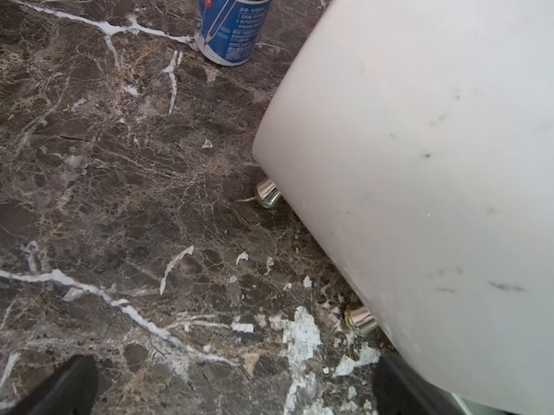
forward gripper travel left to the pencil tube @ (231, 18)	240 mm
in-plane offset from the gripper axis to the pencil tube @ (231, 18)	3 mm left, 101 mm up
